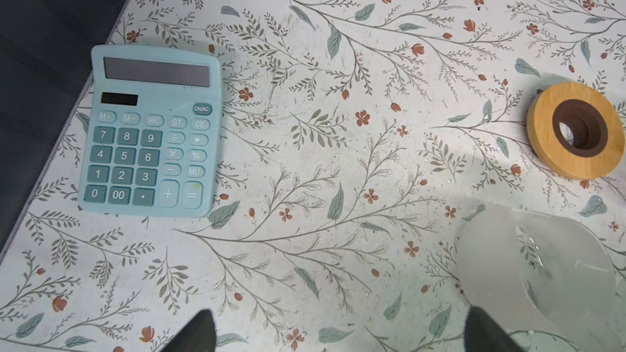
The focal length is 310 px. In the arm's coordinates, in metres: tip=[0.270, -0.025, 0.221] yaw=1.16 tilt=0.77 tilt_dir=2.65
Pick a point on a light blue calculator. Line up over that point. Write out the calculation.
Light blue calculator: at (151, 134)
Where the gripper would land: (320, 277)
Error right in the image ~ -0.159 m
Error up in the image ~ 0.122 m
Image right, in the arm's axes = (cos(yaw), sin(yaw)) = (cos(1.16), sin(1.16)) = (0.399, 0.917)
Image up, in the arm's axes = (-sin(yaw), cos(yaw)) = (-0.917, 0.399)
Move = error right * image right + error up * image up = -0.159 * (0.399, 0.917) + 0.122 * (-0.917, 0.399) = (-0.175, -0.097) m
New position = tip + move = (0.270, -0.025) + (-0.175, -0.097) = (0.095, -0.122) m
Length of the move = sqrt((-0.175)**2 + (-0.097)**2) = 0.200 m
Lined up before moving (within 0.02 m)? 0.200 >= 0.02, so no
